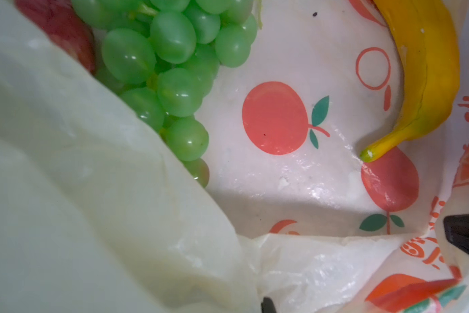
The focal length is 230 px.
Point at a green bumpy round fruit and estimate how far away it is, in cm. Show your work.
Pixel: (128, 53)
Edges: (109, 70), (147, 40)
Apparent span = √((147 − 109)² + (70 − 40)²) = 48 px
Real span ≈ 1.9 cm
Depth = focal length × real span ÷ apparent span = 230 × 1.9 ÷ 48 = 9.1 cm
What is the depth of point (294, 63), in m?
0.15
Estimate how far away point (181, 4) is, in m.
0.09
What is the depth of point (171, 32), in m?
0.09
